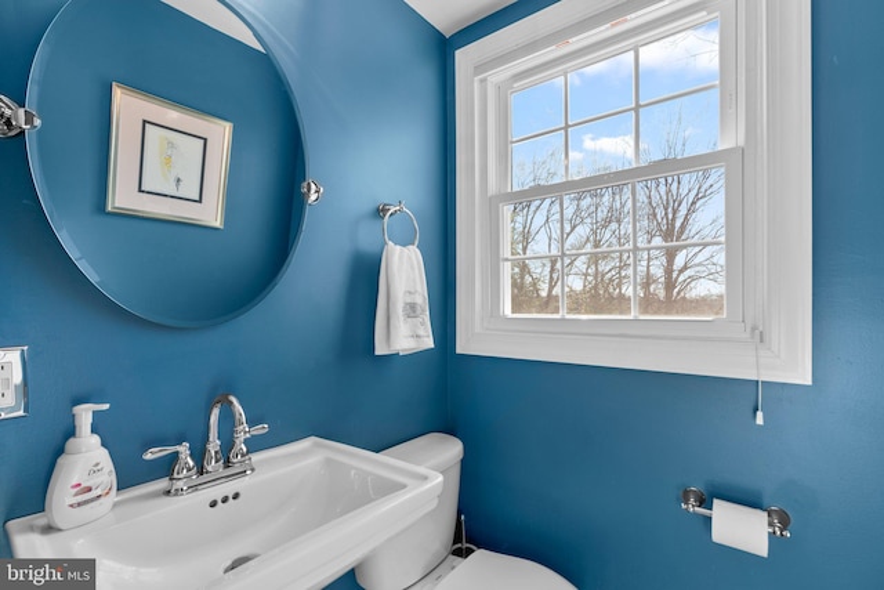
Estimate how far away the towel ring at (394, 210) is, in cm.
139.7
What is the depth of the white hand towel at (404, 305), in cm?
134.2
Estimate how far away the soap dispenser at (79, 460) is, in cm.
72.9
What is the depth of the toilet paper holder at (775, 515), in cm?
104.9
